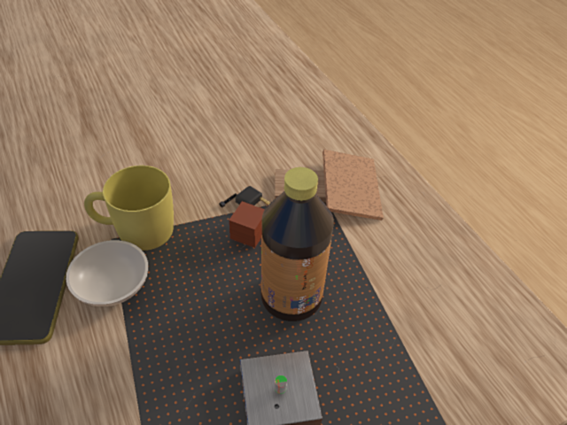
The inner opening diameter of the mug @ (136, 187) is 7.3cm.
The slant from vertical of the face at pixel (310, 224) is 31°.
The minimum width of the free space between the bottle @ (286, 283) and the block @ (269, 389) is 4.8cm.
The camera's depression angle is 47°.
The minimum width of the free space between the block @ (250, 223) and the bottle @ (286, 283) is 4.6cm.
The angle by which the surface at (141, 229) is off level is 87°.
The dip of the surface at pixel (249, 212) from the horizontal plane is 0°.
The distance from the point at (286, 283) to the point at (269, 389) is 10.3cm.
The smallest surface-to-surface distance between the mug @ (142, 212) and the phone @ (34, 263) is 2.8cm.
